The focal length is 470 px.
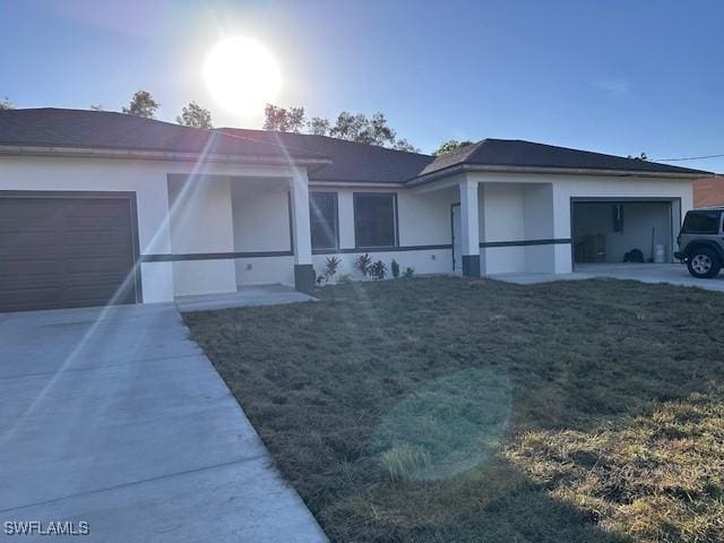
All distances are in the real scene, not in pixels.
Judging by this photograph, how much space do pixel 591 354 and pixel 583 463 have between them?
2.85 m

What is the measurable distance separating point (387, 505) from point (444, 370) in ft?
8.83

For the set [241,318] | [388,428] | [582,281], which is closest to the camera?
[388,428]

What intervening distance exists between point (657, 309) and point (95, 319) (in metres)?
9.98

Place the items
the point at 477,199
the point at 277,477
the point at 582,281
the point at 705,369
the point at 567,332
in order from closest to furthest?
the point at 277,477, the point at 705,369, the point at 567,332, the point at 582,281, the point at 477,199

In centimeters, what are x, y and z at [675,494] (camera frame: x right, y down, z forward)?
(182, 129, 273)

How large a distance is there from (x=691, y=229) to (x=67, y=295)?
1500cm

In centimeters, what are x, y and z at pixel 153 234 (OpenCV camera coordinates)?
(-455, -80, 1030)

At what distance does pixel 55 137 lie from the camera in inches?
376

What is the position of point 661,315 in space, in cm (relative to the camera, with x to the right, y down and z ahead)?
(489, 71, 773)

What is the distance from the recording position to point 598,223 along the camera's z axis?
2027 centimetres

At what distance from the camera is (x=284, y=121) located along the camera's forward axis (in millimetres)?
39781

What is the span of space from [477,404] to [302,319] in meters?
4.43

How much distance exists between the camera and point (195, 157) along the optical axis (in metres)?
10.2

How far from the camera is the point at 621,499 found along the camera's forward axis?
2.71 meters

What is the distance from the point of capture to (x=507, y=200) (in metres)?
15.4

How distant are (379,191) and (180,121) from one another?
94.9 feet

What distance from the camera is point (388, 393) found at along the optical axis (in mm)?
4570

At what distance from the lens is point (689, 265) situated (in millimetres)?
12398

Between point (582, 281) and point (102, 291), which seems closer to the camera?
point (102, 291)

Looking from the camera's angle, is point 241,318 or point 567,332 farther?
point 241,318

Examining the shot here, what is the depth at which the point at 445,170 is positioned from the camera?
1341cm

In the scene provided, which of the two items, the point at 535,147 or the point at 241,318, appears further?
the point at 535,147
